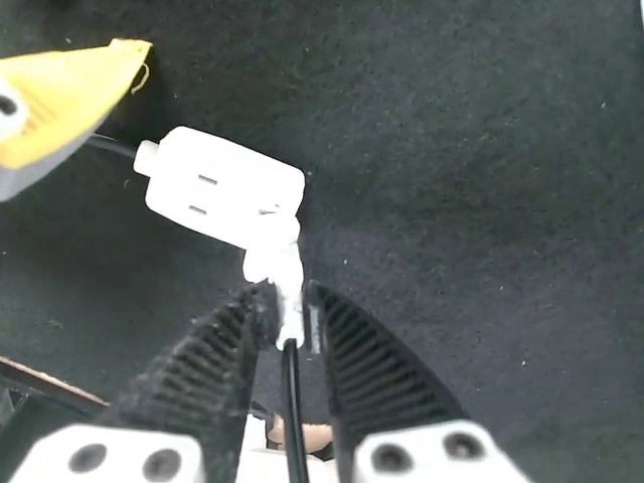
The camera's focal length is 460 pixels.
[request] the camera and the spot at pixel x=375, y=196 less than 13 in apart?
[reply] yes
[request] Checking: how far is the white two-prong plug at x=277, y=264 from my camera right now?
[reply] The white two-prong plug at x=277, y=264 appears at a camera distance of 5.6 in.
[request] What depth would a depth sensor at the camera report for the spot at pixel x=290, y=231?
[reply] The camera is separated from the spot at pixel x=290, y=231 by 6.0 in.
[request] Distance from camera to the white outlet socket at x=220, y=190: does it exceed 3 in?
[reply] yes
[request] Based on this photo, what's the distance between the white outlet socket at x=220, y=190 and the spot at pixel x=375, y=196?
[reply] From the white outlet socket at x=220, y=190 to the spot at pixel x=375, y=196 it is 2.2 in.
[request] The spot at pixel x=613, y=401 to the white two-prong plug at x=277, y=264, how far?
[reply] Going straight from the spot at pixel x=613, y=401 to the white two-prong plug at x=277, y=264 covers 6.8 in.
